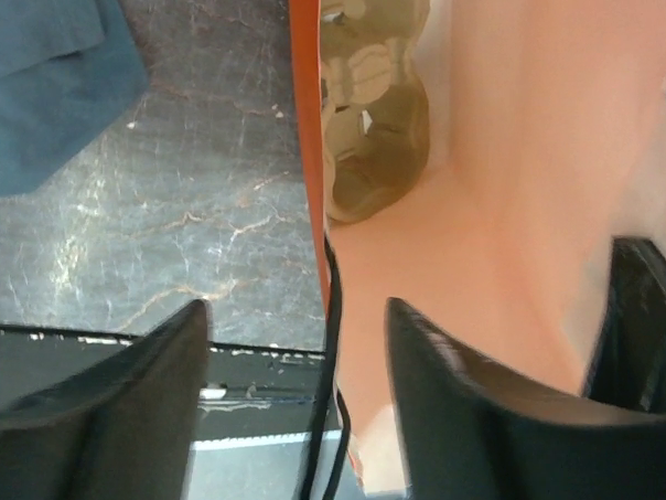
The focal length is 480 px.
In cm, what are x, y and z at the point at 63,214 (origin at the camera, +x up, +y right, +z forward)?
(2.3, -17.8, 30.3)

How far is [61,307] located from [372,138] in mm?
254

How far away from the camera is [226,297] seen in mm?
418

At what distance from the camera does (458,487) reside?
7.6 centimetres

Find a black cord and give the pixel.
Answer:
[329,369]

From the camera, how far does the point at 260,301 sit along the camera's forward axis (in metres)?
0.44

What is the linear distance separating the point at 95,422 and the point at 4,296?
0.31 meters

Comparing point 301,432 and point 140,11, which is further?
point 301,432

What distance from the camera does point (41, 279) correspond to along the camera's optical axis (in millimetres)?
314

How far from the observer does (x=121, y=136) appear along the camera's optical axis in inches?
11.88

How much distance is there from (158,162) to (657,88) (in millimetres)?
280

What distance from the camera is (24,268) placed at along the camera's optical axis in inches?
11.97

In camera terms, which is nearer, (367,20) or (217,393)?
(367,20)

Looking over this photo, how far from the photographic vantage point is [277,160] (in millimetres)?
382

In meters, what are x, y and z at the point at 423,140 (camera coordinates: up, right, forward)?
(0.079, 0.065, 0.347)

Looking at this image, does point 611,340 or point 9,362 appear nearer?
point 611,340

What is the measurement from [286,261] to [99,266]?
16.3 centimetres

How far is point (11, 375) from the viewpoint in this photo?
0.33 m
